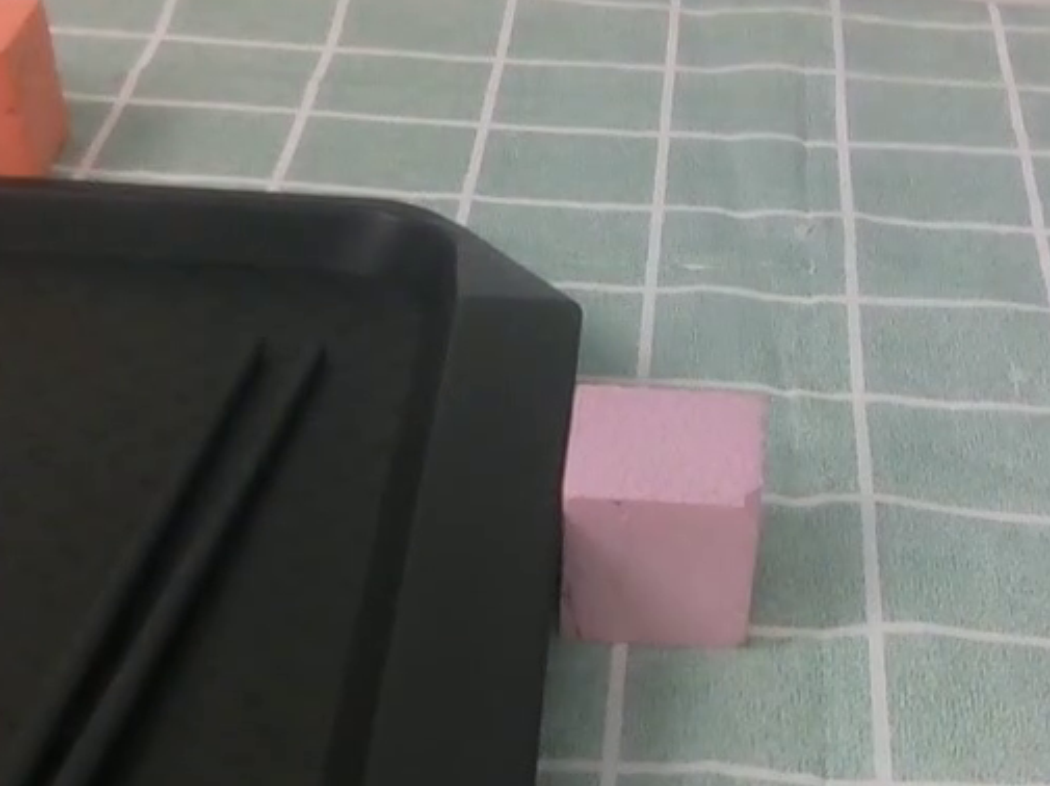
Input: Check whether the width of the pale pink cube is under 0.01 m. True or false?
Output: False
